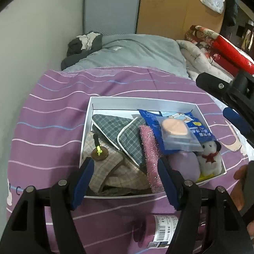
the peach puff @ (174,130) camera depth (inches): 8
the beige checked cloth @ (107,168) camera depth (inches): 6
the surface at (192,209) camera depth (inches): 2
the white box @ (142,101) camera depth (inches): 10
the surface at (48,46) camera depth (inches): 15
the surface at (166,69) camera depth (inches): 21
